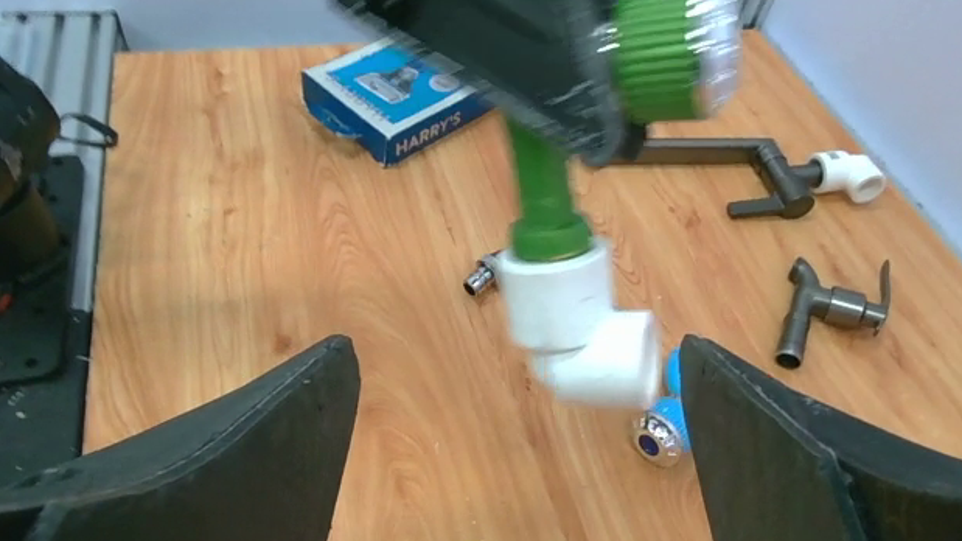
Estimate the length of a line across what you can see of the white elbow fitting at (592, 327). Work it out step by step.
True size ≈ 4.7 cm
Edge pixels: (511, 338), (653, 319)
Apparent size = sqrt((653 - 511)^2 + (338 - 319)^2) = 143 px
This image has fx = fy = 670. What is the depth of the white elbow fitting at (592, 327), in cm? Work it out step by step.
Distance = focal length * true size / apparent size = 670 * 4.7 / 143 = 22.0 cm
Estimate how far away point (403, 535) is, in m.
0.380
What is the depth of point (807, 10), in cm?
77.7
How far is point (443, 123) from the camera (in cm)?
58.9
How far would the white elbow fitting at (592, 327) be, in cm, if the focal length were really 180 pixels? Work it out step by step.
Distance = focal length * true size / apparent size = 180 * 4.7 / 143 = 5.9 cm
